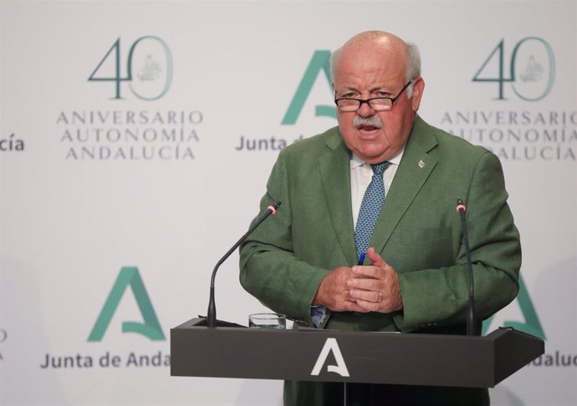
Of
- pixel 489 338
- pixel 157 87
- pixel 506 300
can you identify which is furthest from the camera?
pixel 157 87

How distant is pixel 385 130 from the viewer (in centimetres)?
529

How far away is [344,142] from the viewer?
5.70 meters

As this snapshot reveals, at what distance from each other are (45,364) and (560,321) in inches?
103

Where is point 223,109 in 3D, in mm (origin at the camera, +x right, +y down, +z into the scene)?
(-326, -469, 8328)

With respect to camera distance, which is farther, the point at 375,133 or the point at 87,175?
the point at 87,175

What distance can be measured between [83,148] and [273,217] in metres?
2.89

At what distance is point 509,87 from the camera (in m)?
8.30

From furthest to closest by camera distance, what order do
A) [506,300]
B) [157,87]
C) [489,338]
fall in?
1. [157,87]
2. [506,300]
3. [489,338]

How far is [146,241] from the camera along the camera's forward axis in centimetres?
833

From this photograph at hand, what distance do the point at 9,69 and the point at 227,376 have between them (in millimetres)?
4510

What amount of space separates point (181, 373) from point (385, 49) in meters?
1.51

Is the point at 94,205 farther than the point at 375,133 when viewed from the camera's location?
Yes

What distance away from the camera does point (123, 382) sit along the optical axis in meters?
8.34

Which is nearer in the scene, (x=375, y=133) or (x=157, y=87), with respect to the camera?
(x=375, y=133)

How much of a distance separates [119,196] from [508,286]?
12.2 feet

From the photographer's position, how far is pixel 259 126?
27.3 feet

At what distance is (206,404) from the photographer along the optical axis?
8398 mm

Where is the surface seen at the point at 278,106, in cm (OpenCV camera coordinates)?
(-5, -49, 834)

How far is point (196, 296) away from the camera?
8.35m

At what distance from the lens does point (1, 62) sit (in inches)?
327

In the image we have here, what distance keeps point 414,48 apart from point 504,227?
2.39 ft

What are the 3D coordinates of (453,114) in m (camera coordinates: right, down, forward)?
(0.83, -0.45, 8.32)
